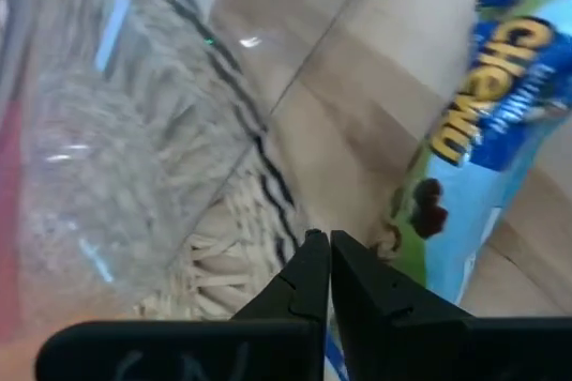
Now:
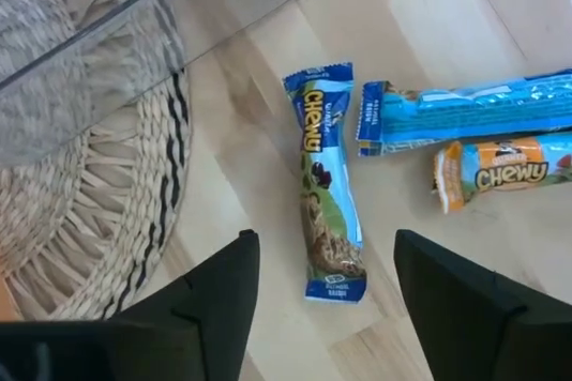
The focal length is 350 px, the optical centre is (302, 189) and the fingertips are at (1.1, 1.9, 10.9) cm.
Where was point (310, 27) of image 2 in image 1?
out of view
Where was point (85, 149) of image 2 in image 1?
[190, 268]
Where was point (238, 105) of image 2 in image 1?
[363, 152]
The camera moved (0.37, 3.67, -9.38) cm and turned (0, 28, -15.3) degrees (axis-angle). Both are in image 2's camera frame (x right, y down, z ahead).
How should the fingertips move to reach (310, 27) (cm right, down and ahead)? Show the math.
In image 1: out of view, so can't triangulate
Estimated depth ≈ 20.1 cm
Right of the camera = (x - centre x) * depth / focal length = (310 - 302) * 20.1 / 350 = 0.5 cm
Down from the camera = (y - centre y) * depth / focal length = (27 - 189) * 20.1 / 350 = -9.3 cm
Offset = (right, down, depth) - fingertips = (0.5, -9.3, 20.1) - (1.1, 1.9, 10.9) = (-0.6, -11.2, 9.2) cm
Between the fingers? no
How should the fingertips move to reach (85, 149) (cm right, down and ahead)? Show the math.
In image 1: (190, 268)
Lens distortion: small
With the camera's turn undone = (190, 268) rotated by (0, -28, 15.3) degrees = (-83, 225)
Disparity in x = -83 - 85 = -168 px
Pixels from centre = -83 - 302 = -385 px
Depth = (focal length * move right - pixels from centre * move ahead) / disparity = (350 * 0.37 - (-385) * (-9.38)) / (-168) = (129.5 - 3611.3) / (-168) = -3481.8 / (-168) = 20.7 cm
Right of the camera ≈ -13.0 cm
Down from the camera ≈ -2.4 cm
Offset = (right, down, depth) - fingertips = (-13.0, -2.4, 20.7) - (1.1, 1.9, 10.9) = (-14.1, -4.3, 9.8) cm
Between the fingers? no
